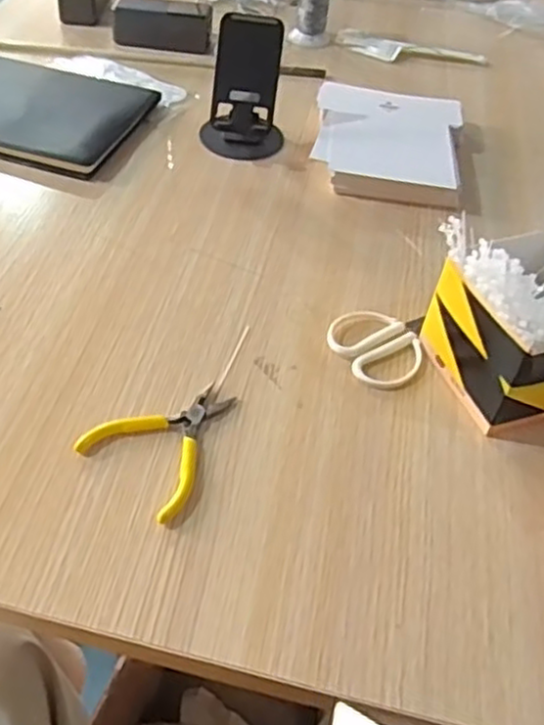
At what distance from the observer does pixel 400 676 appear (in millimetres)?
428

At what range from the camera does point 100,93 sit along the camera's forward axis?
814mm

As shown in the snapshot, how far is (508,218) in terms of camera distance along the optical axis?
2.435 ft

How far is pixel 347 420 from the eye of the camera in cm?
54.3

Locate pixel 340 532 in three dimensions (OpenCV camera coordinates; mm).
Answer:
(45, 111, 483)

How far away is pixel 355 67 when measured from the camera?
0.948m

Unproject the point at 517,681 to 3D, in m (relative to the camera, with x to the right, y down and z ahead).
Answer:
(0.140, 0.182, 0.435)

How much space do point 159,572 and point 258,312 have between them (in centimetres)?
24.3

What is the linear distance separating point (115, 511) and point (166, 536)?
0.038 metres

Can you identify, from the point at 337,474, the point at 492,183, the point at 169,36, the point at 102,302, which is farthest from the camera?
the point at 169,36

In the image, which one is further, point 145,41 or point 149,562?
point 145,41

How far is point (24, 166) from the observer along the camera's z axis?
71.2cm

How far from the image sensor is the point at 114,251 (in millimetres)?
643

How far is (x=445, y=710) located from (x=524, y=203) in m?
0.527

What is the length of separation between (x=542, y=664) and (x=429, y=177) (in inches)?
17.88

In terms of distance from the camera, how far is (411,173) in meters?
0.717

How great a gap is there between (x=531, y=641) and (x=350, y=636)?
11.0 cm

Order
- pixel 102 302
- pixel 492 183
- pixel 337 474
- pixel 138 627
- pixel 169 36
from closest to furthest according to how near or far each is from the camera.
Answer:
pixel 138 627 < pixel 337 474 < pixel 102 302 < pixel 492 183 < pixel 169 36

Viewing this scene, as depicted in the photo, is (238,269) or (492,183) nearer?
(238,269)

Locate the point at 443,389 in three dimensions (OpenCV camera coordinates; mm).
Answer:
(135, 21, 573)

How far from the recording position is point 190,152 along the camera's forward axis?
769 millimetres

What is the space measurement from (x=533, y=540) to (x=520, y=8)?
93.5 cm

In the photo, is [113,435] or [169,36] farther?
[169,36]
